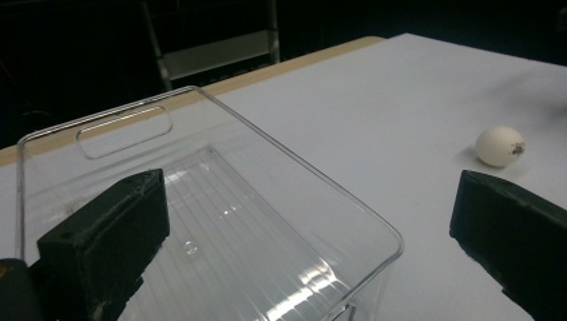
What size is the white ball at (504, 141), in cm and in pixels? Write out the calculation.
Actual size ≈ 4.0 cm
Opposite edges: (485, 161), (515, 130)
Size in the image = √((515 − 485)² + (161 − 130)²) = 43 px
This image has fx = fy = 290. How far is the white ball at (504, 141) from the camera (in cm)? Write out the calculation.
Depth = focal length × actual size ÷ size in the image = 290 × 4.0 ÷ 43 = 27.0 cm
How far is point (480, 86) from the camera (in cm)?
45.1
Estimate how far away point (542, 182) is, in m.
0.282
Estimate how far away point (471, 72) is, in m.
0.493
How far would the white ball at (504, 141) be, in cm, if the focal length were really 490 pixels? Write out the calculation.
Depth = focal length × actual size ÷ size in the image = 490 × 4.0 ÷ 43 = 45.6 cm
